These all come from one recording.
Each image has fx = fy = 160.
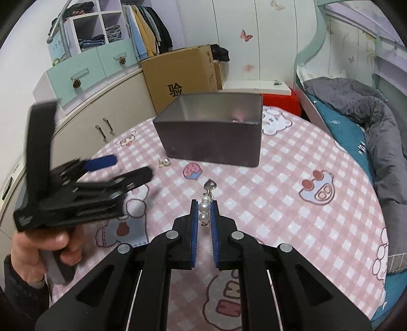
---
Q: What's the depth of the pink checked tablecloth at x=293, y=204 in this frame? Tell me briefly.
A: About 154 mm from the camera.
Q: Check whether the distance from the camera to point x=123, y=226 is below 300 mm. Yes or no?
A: yes
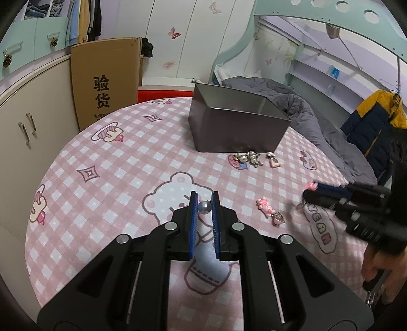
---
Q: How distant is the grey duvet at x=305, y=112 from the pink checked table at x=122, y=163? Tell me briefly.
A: Roughly 1118 mm.
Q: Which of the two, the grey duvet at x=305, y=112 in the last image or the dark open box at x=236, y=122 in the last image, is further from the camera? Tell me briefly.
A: The grey duvet lies farther out.
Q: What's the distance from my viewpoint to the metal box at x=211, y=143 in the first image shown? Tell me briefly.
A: The metal box at x=211, y=143 in the first image shown sits about 195 mm away.
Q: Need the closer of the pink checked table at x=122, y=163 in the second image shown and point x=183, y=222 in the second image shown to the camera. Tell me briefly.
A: Point x=183, y=222 in the second image shown sits closer.
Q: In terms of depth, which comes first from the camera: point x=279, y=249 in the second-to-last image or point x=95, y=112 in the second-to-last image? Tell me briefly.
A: Closer: point x=279, y=249 in the second-to-last image
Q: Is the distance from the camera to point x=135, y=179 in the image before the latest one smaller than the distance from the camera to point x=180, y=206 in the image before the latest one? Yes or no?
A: yes
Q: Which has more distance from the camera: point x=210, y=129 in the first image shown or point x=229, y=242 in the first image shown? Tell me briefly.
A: It would be point x=210, y=129 in the first image shown.
